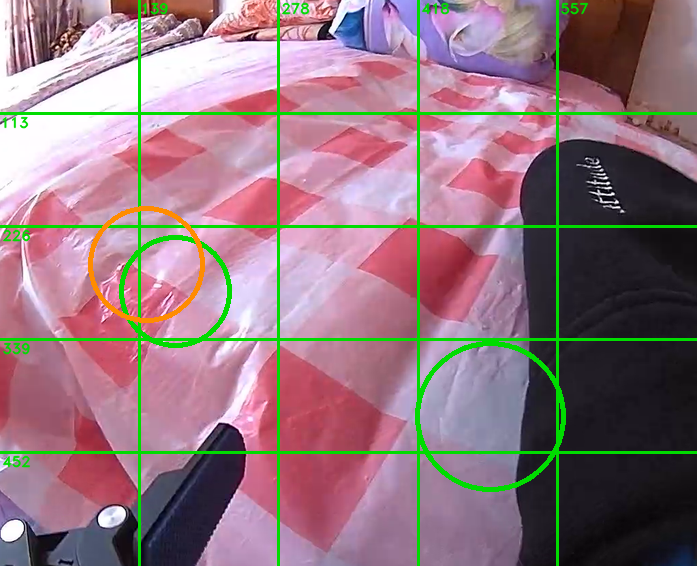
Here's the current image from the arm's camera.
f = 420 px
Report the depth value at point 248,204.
25.6 centimeters
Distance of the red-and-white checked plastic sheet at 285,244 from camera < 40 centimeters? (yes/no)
Yes
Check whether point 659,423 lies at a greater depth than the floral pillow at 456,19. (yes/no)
No
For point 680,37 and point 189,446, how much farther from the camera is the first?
95.5 centimeters
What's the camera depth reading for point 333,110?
38.5 centimeters
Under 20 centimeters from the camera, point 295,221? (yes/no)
No
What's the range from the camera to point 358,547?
11.3 centimeters
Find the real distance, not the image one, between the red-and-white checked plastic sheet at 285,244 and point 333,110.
21.9 centimeters
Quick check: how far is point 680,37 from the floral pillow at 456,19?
106.2 centimeters
